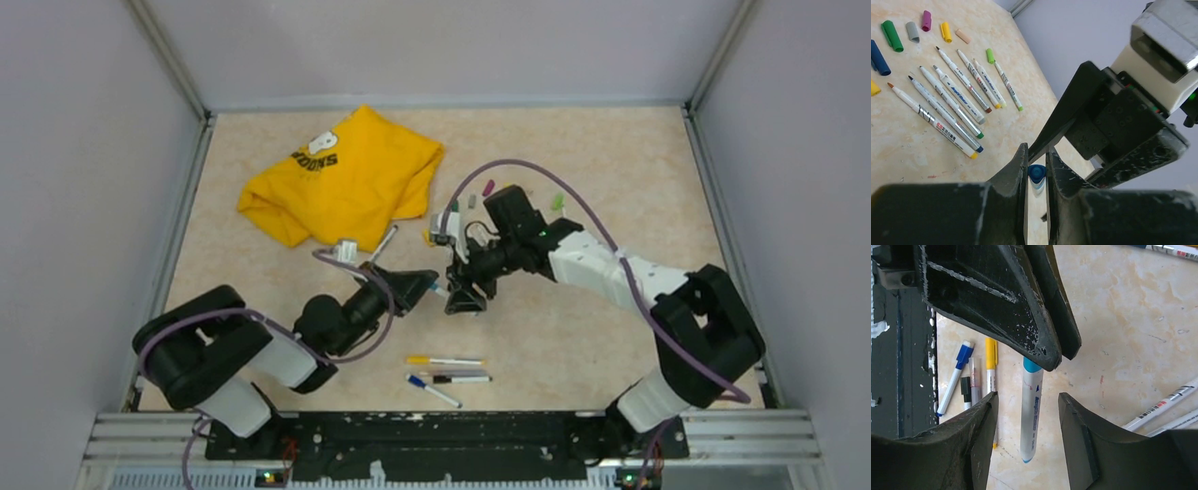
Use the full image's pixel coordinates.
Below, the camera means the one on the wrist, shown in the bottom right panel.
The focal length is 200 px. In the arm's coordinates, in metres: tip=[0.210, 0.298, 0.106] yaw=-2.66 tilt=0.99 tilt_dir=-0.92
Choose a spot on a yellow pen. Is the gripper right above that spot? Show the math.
Yellow pen: at (991, 354)
Spot straight below the gripper: (1029, 396)
Error right in the picture ~ -0.075 m
Error up in the picture ~ 0.049 m
Picture right, in the arm's axes = (cos(yaw), sin(yaw)) = (cos(-2.66), sin(-2.66)) = (-0.886, -0.463)
Picture up, in the arm's axes = (-sin(yaw), cos(yaw)) = (0.463, -0.886)
Move = error right * picture right + error up * picture up = -0.075 * (-0.886, -0.463) + 0.049 * (0.463, -0.886) = (0.089, -0.009) m
Target = tip + move = (0.210, 0.298) + (0.089, -0.009) = (0.299, 0.289) m
Length of the move = sqrt(0.089**2 + (-0.009)**2) = 0.089 m
Lined up (within 0.02 m)? 0.089 >= 0.02, so no
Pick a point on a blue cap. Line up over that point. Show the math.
Blue cap: at (963, 354)
Spot straight below the gripper: (1029, 396)
Error right in the picture ~ -0.114 m
Error up in the picture ~ 0.050 m
Picture right, in the arm's axes = (cos(yaw), sin(yaw)) = (cos(-2.66), sin(-2.66)) = (-0.886, -0.463)
Picture up, in the arm's axes = (-sin(yaw), cos(yaw)) = (0.463, -0.886)
Move = error right * picture right + error up * picture up = -0.114 * (-0.886, -0.463) + 0.050 * (0.463, -0.886) = (0.124, 0.008) m
Target = tip + move = (0.210, 0.298) + (0.124, 0.008) = (0.334, 0.306) m
Length of the move = sqrt(0.124**2 + 0.008**2) = 0.124 m
Lined up to begin with (within 0.02 m)? 0.124 >= 0.02, so no
